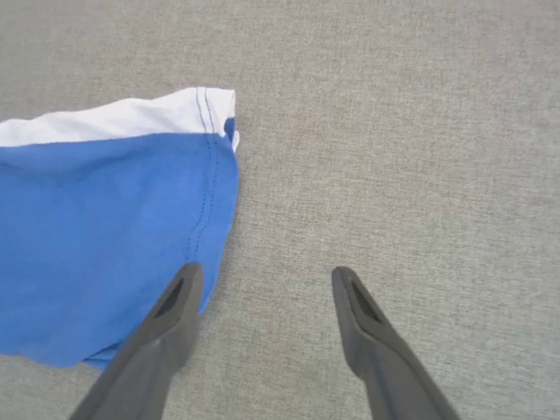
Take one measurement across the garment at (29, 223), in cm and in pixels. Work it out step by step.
True span ≈ 14.6 cm
Edge pixels: (21, 120), (41, 362)
Span in the image = sqrt((41 - 21)^2 + (362 - 120)^2) = 243 px
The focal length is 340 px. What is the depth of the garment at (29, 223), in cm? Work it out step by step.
Depth = focal length * true span / span in the image = 340 * 14.6 / 243 = 20.4 cm
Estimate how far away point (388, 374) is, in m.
0.07
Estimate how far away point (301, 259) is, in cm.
17.3
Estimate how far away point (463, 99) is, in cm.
17.5
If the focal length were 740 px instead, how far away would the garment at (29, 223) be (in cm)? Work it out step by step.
Depth = focal length * true span / span in the image = 740 * 14.6 / 243 = 44.5 cm
